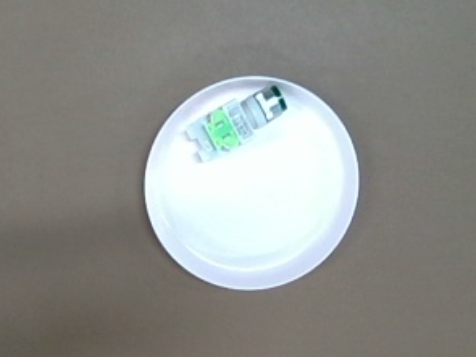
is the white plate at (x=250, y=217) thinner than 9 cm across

no

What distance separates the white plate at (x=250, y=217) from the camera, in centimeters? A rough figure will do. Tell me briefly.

The distance from the camera to the white plate at (x=250, y=217) is 56 cm.

